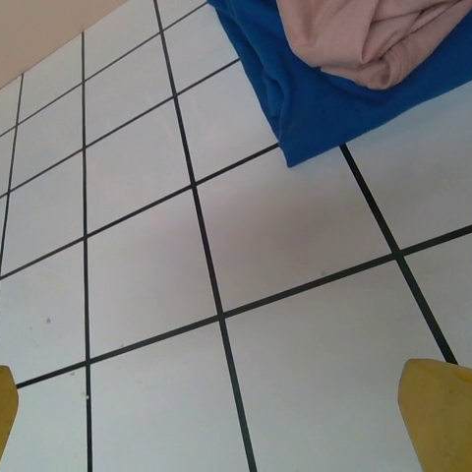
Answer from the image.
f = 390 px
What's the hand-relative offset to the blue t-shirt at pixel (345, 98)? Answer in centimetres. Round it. Right by 8 cm, up by 5 cm, forward by 17 cm
